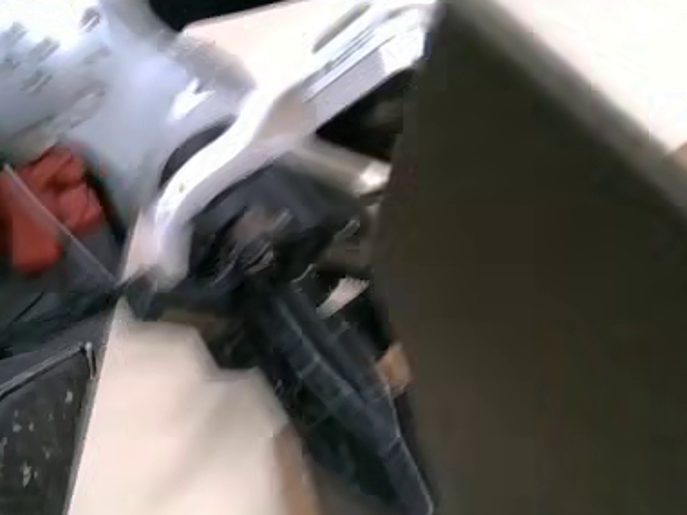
<question>i need the depth for the spot at x=167, y=71
No need to be exact. Spell it out.</question>
<answer>twenty-five centimetres</answer>
<question>Quick check: how far is the spot at x=20, y=367 from the spot at x=154, y=60? No need to be exact. Spell it out.</question>
<answer>nineteen centimetres</answer>
<question>Seen from the camera, which is farther off, the spot at x=154, y=60 or the spot at x=159, y=313?</question>
<answer>the spot at x=154, y=60</answer>
<question>Need the closer of the spot at x=20, y=367 and the spot at x=310, y=494 to the camera.</question>
<answer>the spot at x=20, y=367</answer>
<question>camera distance: the spot at x=478, y=2 less than the spot at x=223, y=192? True or false?</question>
<answer>true</answer>
<question>distance the spot at x=310, y=494 and the spot at x=223, y=192
No need to be exact. Spell it out.</question>
<answer>eleven centimetres</answer>
